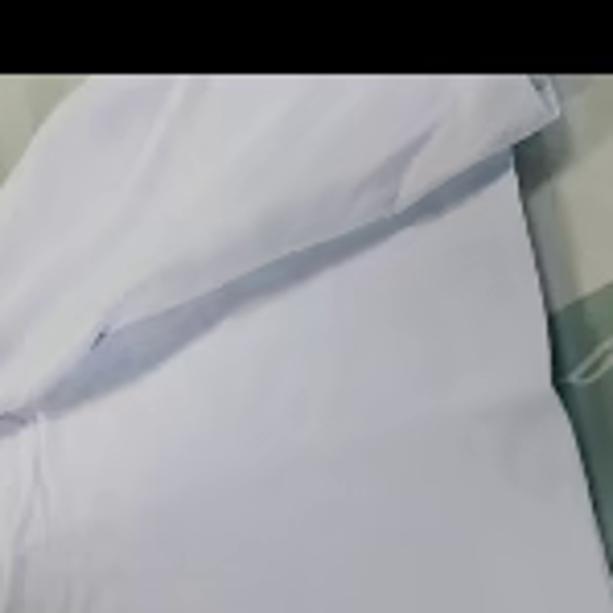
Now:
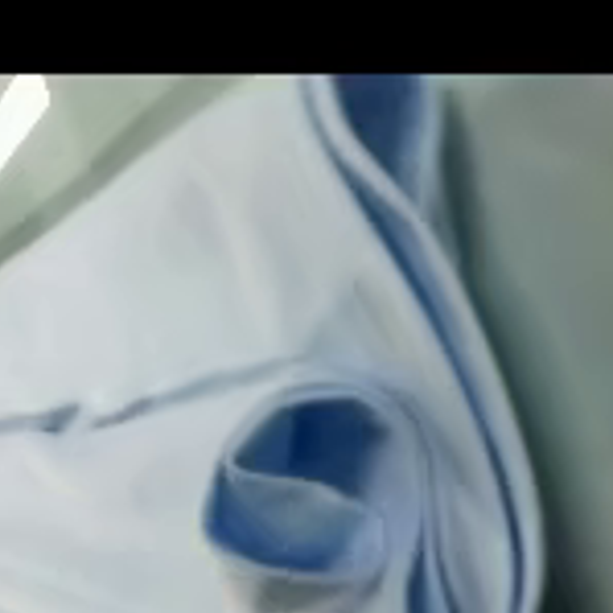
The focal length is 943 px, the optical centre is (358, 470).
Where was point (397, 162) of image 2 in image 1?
out of view
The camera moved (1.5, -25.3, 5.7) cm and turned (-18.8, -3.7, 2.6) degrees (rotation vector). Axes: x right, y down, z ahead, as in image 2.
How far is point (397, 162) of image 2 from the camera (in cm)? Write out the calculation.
Same point in image 1: out of view, so can't triangulate
Depth ≈ 14.8 cm
